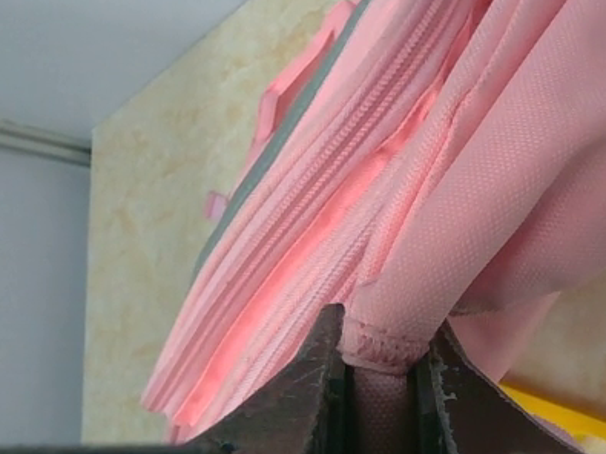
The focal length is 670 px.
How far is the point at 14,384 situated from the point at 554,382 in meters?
0.70

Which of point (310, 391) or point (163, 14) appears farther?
point (163, 14)

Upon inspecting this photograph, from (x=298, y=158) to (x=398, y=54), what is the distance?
39mm

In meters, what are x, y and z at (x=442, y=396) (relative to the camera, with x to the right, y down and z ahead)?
(0.019, 0.023, 0.089)

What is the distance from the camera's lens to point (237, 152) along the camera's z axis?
66.7 cm

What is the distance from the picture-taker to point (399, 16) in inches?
6.53

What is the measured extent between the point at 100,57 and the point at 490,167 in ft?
2.46

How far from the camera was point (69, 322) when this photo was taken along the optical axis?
928 millimetres

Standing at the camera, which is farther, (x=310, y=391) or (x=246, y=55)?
(x=246, y=55)

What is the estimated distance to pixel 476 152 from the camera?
0.12 metres

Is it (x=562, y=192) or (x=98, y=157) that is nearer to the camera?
(x=562, y=192)

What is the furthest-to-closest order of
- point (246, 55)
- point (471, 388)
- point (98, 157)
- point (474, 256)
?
point (98, 157), point (246, 55), point (474, 256), point (471, 388)

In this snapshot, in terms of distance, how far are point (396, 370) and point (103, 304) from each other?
78.2cm

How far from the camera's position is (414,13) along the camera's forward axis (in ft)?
0.54

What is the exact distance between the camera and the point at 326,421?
0.282 feet

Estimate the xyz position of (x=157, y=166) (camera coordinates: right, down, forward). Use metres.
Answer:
(-0.162, -0.069, 0.791)

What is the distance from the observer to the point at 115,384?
785 mm

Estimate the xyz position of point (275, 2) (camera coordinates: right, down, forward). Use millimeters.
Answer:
(-24, -220, 658)

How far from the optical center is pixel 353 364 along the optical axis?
0.11m

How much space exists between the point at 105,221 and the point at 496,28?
0.79m

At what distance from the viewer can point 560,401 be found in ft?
1.19

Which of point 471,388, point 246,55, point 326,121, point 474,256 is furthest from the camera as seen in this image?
point 246,55

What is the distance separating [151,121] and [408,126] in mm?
692
